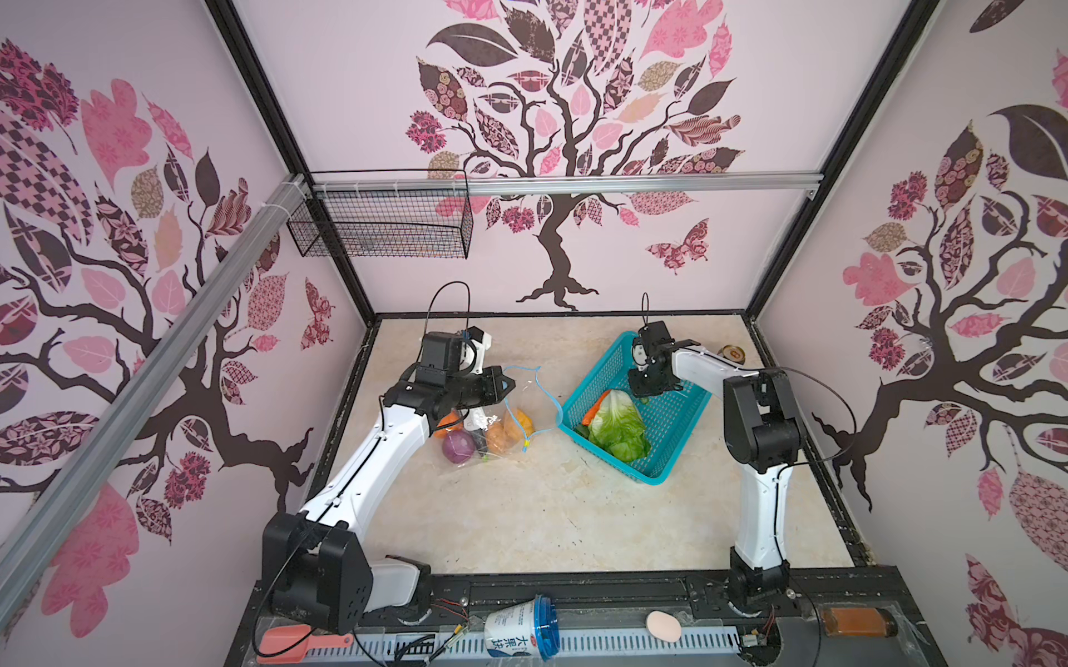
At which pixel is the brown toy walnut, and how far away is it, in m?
(496, 434), 0.914 m
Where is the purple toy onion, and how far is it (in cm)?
(458, 445), 89.8 cm
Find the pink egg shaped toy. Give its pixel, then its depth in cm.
(663, 626), 72.1 cm
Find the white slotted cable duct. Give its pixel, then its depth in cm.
(380, 646), 72.0 cm
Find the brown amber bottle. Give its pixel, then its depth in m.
(879, 621), 0.699 m
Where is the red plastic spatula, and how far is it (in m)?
(315, 641), 0.717 m
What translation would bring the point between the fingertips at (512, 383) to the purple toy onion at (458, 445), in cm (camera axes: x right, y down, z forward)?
-12.8, 14.4, 8.0
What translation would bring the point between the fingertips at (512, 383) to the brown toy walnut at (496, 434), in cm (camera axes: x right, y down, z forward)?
-4.4, 12.3, 9.5
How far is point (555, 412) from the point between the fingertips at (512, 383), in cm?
11.9
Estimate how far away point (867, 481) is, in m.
0.860
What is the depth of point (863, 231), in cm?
83.3
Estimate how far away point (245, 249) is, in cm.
72.9
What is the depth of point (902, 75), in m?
0.754
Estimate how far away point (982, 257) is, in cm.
61.9
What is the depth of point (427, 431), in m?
0.574
